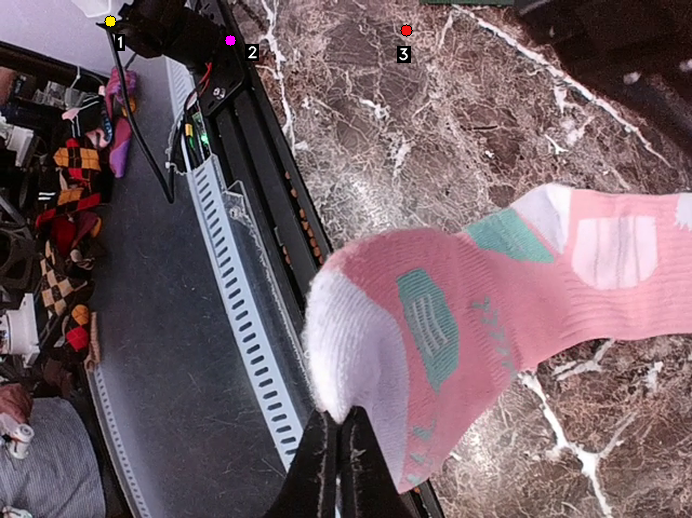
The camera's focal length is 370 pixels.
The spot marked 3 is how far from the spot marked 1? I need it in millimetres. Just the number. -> 276
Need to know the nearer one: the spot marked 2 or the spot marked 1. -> spot marked 1
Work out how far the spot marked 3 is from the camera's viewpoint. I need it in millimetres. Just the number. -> 263
